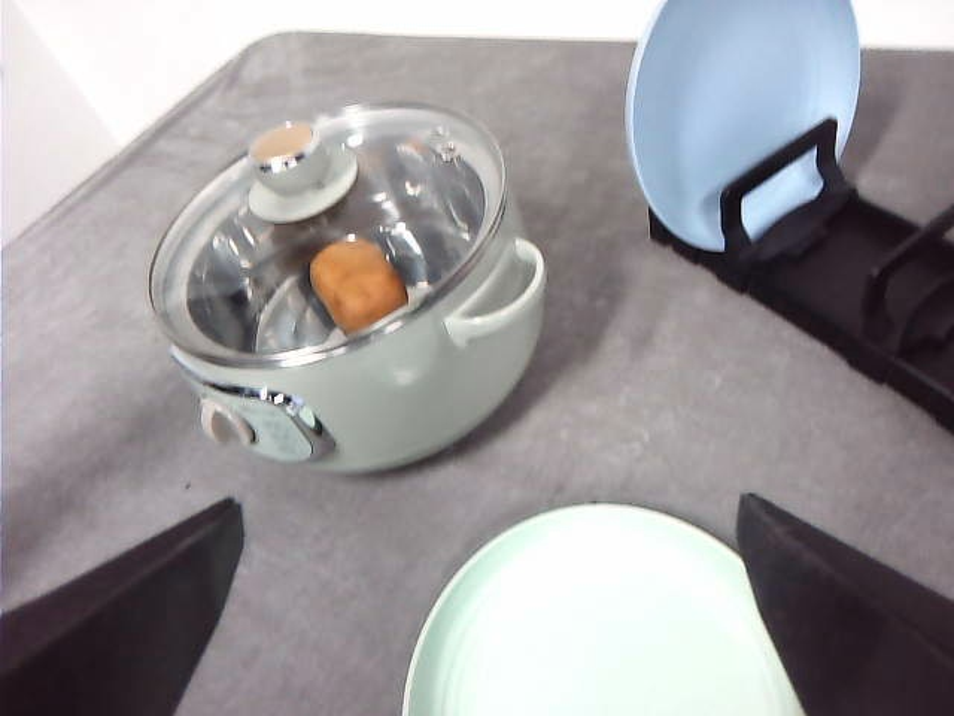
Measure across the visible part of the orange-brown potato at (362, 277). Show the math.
True span ~ 5.3 cm
Endpoints: (321, 302), (387, 263)
Apparent span = sqrt((387 - 321)**2 + (302 - 263)**2) = 77 px
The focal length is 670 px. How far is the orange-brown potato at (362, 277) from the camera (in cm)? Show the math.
Depth = focal length * true span / apparent span = 670 * 5.3 / 77 = 46.1 cm
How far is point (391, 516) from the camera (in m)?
0.44
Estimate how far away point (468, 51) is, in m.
0.82
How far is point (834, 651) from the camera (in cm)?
8.7
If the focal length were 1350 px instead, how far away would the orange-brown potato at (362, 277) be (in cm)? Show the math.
Depth = focal length * true span / apparent span = 1350 * 5.3 / 77 = 92.9 cm
